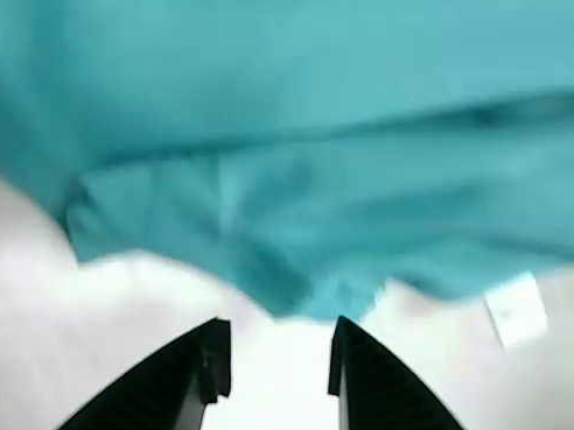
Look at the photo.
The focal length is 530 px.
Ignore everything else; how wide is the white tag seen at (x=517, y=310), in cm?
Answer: 1.6 centimeters
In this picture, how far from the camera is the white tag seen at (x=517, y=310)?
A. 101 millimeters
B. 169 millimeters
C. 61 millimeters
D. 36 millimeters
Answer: B
